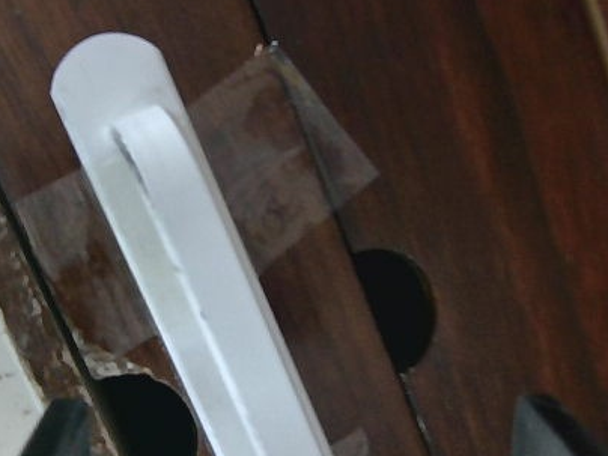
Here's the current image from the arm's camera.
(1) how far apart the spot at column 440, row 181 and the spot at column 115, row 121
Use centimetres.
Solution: 10cm
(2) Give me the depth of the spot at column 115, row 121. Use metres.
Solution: 0.18m
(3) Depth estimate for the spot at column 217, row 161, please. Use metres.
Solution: 0.19m
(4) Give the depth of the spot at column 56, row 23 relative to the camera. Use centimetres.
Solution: 18cm
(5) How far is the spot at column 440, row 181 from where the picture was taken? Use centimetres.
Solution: 21cm
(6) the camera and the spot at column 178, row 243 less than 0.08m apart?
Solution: no
